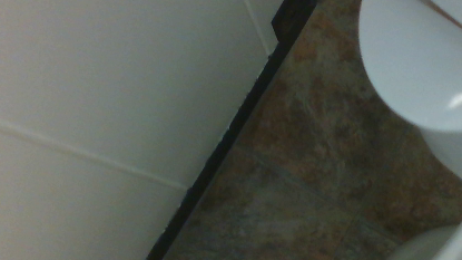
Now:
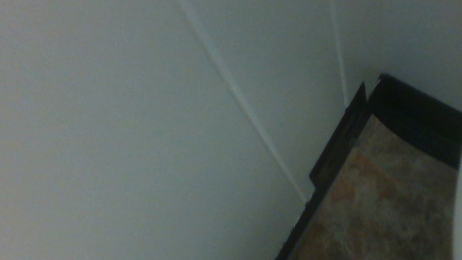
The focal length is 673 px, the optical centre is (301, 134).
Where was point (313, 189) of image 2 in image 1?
[276, 41]
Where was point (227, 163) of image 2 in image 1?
out of view
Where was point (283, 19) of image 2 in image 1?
out of view
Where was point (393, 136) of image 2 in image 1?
[355, 1]
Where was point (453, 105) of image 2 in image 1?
out of view
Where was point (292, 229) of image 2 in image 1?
[256, 80]
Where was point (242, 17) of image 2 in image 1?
out of view
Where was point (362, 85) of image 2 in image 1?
out of view
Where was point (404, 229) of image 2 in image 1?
[363, 89]
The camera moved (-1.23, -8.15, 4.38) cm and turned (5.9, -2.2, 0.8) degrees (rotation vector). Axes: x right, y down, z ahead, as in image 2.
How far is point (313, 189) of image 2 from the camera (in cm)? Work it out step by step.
Match in image 1: (276, 41)
Lens distortion: small
With the camera's turn undone = (276, 41) rotated by (-5.9, 2.2, -0.8) degrees = (301, 111)
Disparity in y = 111 − 189 = -78 px
Pixels from centre = 111 − 134 = -23 px
Depth = (focal length × move down − pixels from centre × move ahead) / disparity = (673 × (-8.15) − (-23) × 4.38) / (-78) = (-5484.95 − (-100.74)) / (-78) = -5384.21 / (-78) = 69.0 cm
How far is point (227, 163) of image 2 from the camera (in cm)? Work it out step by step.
Match in image 1: out of view, so can't triangulate
Estimated depth ≈ 41.9 cm
